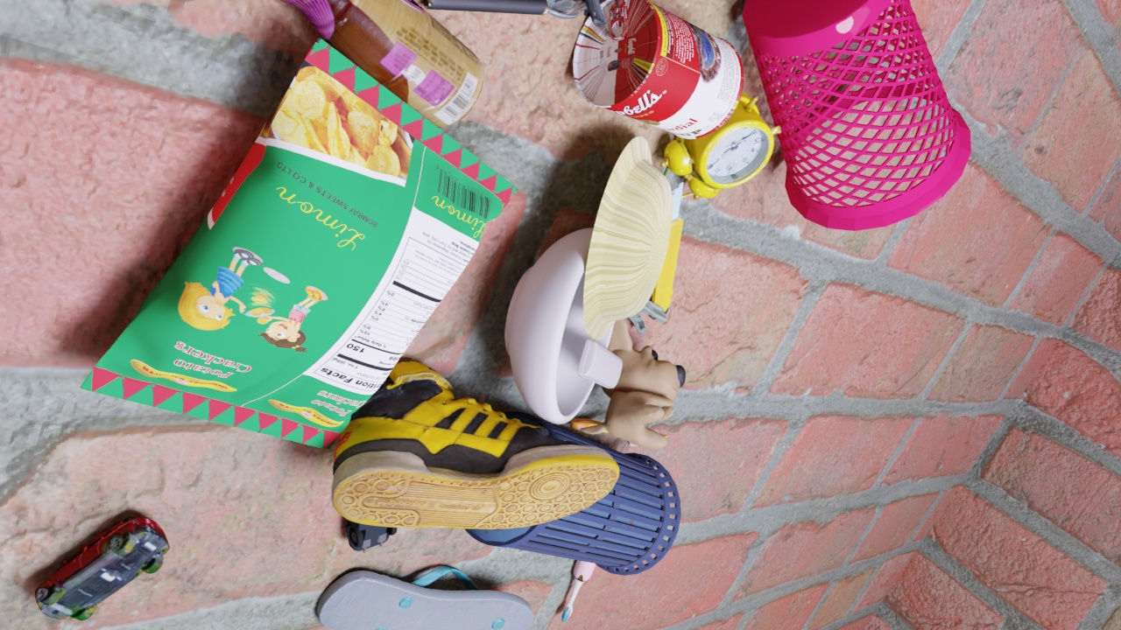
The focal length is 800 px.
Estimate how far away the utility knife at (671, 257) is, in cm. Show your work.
Edges: (678, 175), (656, 320)
True span across the line of sight ≈ 15.0 cm
Span in pixels = √((678 - 656)² + (320 - 175)²) = 147 px
Depth = focal length · true span / span in pixels = 800 · 15.0 / 147 = 81.6 cm
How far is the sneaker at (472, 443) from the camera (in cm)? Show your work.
Edges: (372, 396), (595, 503)
True span across the line of sight ≈ 21.1 cm
Span in pixels = √((595 - 372)² + (503 - 396)²) = 247 px
Depth = focal length · true span / span in pixels = 800 · 21.1 / 247 = 68.3 cm
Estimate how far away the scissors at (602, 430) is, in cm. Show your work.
Edges: (569, 423), (665, 443)
True span across the line of sight ≈ 10.9 cm
Span in pixels = √((665 - 569)² + (443 - 423)²) = 98 px
Depth = focal length · true span / span in pixels = 800 · 10.9 / 98 = 89.0 cm
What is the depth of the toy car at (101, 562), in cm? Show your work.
Edges: (41, 611), (162, 529)
True span across the line of sight ≈ 10.6 cm
Span in pixels = √((162 - 41)² + (611 - 529)²) = 146 px
Depth = focal length · true span / span in pixels = 800 · 10.6 / 146 = 58.1 cm
